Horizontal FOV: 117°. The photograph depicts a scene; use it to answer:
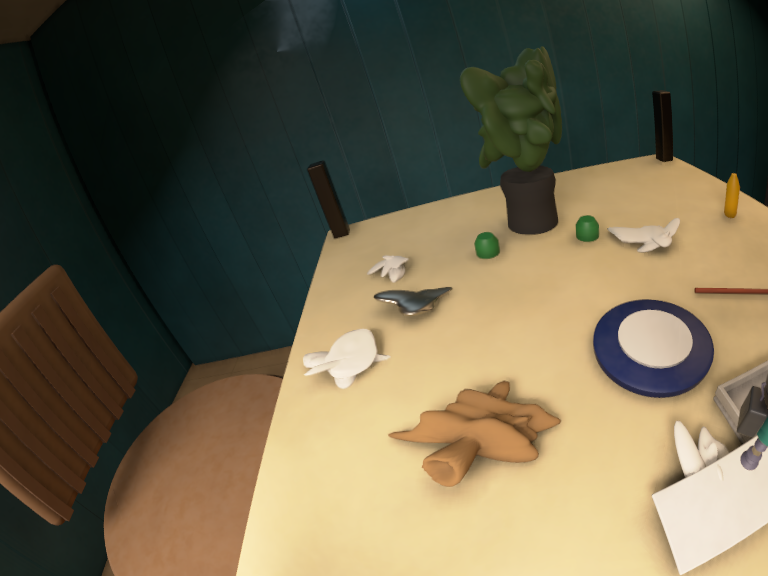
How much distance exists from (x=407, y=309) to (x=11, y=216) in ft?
6.512

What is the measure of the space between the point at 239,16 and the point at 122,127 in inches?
34.18

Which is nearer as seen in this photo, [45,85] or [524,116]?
[524,116]

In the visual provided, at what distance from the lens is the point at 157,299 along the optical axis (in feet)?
7.078

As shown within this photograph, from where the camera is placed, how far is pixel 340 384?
732 millimetres

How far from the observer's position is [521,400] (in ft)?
1.898

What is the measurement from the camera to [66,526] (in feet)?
3.529

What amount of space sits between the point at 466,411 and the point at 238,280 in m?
1.826

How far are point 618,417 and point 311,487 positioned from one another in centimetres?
50.3

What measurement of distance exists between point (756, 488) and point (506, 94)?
3.085 ft

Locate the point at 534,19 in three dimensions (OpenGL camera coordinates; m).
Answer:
(0.681, 1.216, -1.311)

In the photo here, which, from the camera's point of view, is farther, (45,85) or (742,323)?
(45,85)

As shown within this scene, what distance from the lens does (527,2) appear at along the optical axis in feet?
4.163

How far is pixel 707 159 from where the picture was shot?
5.206 ft

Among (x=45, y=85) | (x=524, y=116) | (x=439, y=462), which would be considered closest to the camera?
(x=439, y=462)

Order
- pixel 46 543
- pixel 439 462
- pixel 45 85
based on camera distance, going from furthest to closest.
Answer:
pixel 45 85
pixel 46 543
pixel 439 462

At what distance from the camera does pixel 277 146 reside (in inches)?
65.65

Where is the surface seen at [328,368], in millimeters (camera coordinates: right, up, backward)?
(-112, -163, -747)

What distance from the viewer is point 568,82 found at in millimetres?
1463

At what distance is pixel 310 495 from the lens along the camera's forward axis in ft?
1.767

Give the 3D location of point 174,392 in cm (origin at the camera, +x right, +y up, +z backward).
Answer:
(-142.2, -70.9, -222.3)

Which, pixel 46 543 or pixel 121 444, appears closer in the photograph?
pixel 46 543

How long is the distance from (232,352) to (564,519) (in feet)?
7.757
